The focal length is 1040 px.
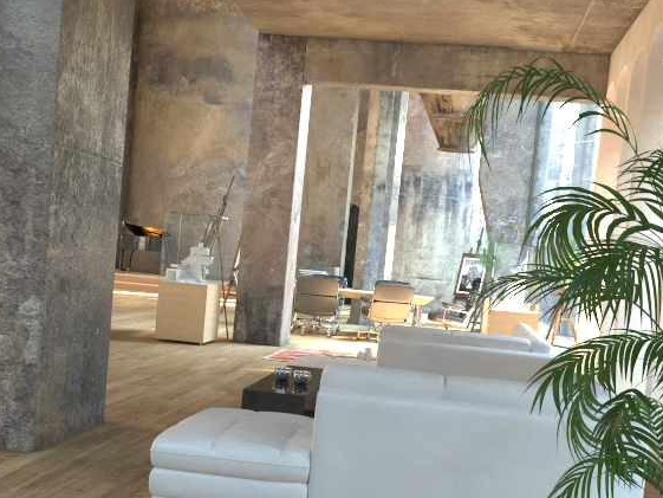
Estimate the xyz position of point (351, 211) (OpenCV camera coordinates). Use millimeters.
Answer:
(521, -967, 27462)

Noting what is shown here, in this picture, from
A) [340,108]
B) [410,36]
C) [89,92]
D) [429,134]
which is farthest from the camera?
[429,134]

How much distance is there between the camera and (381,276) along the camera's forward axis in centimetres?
2098

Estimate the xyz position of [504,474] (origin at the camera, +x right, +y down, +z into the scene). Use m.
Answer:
(0.70, 0.92, 4.18)

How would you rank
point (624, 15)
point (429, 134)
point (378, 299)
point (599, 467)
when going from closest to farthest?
point (599, 467) < point (624, 15) < point (378, 299) < point (429, 134)

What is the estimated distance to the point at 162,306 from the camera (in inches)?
485

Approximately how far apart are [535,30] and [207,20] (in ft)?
54.5

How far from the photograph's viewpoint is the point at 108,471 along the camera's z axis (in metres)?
5.14

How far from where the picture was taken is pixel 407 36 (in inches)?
495

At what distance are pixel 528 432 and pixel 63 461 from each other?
2468 millimetres

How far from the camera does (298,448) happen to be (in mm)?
4326

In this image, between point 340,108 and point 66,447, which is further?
point 340,108

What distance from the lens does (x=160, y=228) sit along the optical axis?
1075 inches

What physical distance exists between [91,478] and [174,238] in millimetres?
34834

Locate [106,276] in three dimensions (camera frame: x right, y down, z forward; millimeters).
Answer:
(-1387, 170, 6396)

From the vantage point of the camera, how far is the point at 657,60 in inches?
385

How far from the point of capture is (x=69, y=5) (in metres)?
5.52

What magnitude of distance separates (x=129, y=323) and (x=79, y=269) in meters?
8.77

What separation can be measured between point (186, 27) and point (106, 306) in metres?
21.7

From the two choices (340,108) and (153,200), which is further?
(153,200)

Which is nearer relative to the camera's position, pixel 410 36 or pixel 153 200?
pixel 410 36

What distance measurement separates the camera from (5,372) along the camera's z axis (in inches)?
214

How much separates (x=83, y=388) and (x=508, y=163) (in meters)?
14.0
